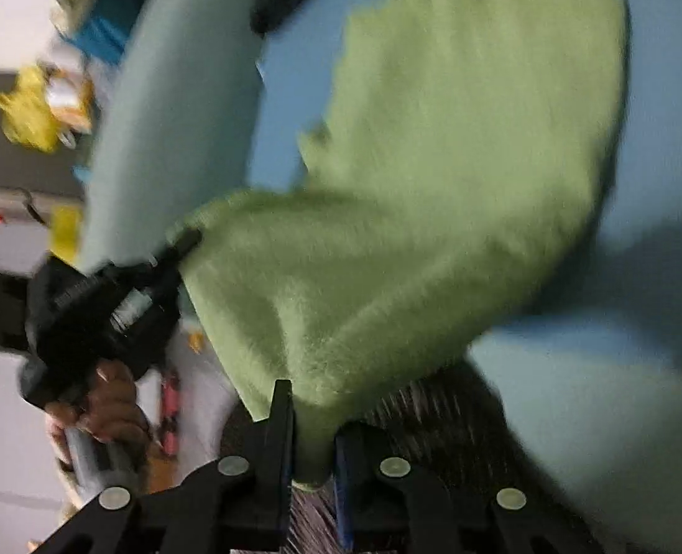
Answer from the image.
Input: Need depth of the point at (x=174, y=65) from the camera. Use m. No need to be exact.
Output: That's 0.48 m.
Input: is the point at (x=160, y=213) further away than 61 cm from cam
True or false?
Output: false
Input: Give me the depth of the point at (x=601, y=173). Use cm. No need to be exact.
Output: The camera is 15 cm from the point at (x=601, y=173).
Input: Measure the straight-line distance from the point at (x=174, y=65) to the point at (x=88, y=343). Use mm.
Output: It's about 459 mm.
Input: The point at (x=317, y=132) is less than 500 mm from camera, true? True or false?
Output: true
